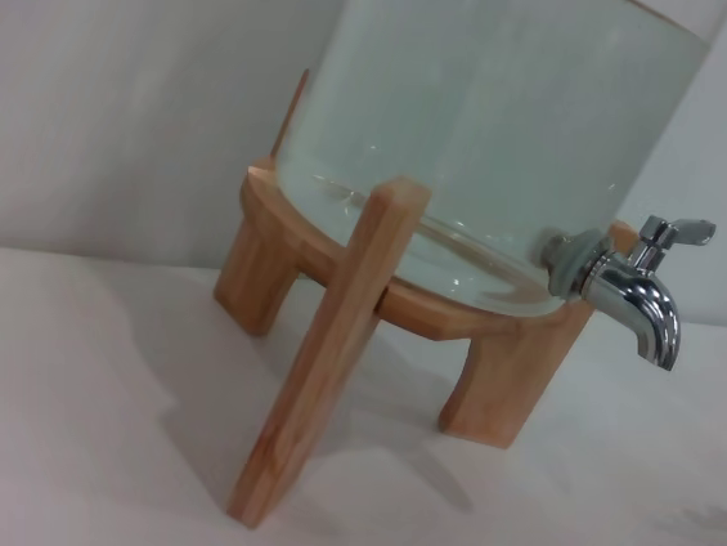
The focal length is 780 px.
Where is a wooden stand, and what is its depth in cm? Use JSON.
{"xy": [516, 353], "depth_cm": 36.9}
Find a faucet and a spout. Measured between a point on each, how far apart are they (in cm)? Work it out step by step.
Faucet: pixel (587, 269), depth ≈ 30.0 cm
Spout: pixel (624, 291), depth ≈ 29.2 cm
Difference across the image ≈ 1.4 cm
Depth difference = 30.0 - 29.2 = 0.8 cm
Straight-line distance = sqrt(difference across the image^2 + depth difference^2) = sqrt(1.4^2 + 0.8^2) = 1.6 cm
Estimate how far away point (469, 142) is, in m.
0.288
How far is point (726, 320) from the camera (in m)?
0.809
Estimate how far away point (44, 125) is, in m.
0.369
